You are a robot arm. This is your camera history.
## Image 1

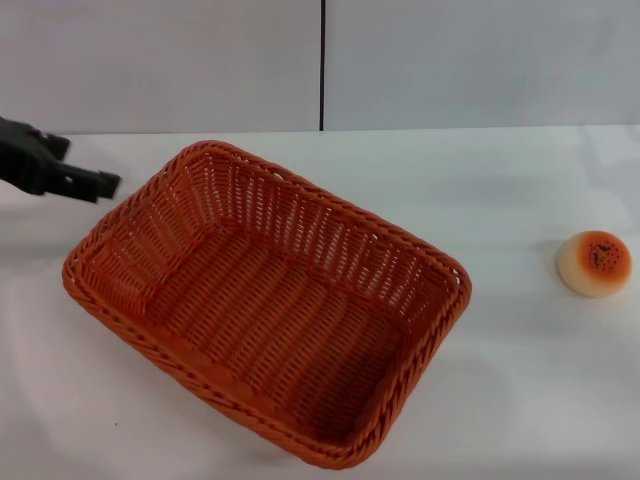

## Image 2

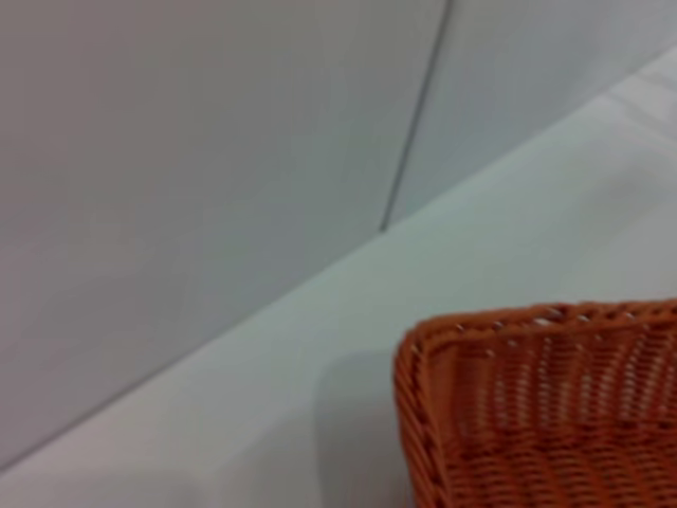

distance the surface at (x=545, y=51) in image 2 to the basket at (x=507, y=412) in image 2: 26 centimeters
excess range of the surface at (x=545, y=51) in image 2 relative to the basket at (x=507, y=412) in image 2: 9 centimeters
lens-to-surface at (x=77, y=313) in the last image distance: 29 centimeters
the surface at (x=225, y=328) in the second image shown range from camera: 41 centimeters
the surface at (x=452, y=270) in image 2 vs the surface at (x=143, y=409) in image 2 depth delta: 10 centimeters
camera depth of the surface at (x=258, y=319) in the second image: 42 centimeters
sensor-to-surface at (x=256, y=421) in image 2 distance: 38 centimeters
